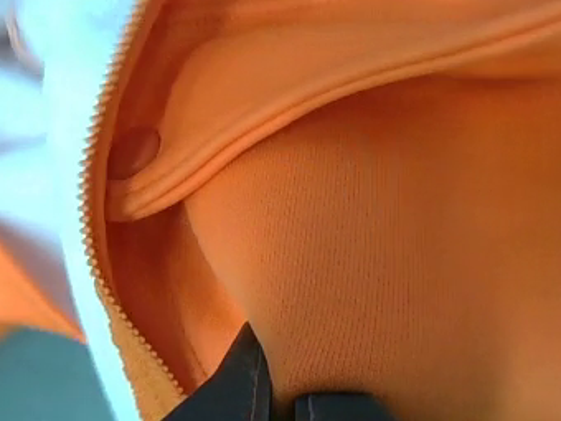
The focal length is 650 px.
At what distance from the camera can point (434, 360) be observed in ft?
0.368

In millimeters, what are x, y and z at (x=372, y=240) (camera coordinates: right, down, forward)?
(18, 6, 124)

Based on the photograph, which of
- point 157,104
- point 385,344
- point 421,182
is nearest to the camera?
point 385,344

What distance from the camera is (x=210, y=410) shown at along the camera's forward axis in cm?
9.1

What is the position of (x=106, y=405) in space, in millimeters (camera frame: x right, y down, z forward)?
(-108, 121, 397)

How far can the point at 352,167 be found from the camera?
138 millimetres

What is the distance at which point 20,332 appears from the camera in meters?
0.418

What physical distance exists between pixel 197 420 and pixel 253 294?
0.031 metres

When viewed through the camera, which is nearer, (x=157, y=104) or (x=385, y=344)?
(x=385, y=344)

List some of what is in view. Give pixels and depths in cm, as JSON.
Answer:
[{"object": "orange fabric", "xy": [436, 255], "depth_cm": 12.8}]

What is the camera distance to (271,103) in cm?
14.4

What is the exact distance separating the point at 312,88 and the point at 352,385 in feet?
0.222

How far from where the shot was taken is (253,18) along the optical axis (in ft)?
0.558

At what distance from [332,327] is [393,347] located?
1.1 cm

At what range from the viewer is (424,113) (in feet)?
0.508

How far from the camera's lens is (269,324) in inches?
4.30

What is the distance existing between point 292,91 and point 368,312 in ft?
0.182
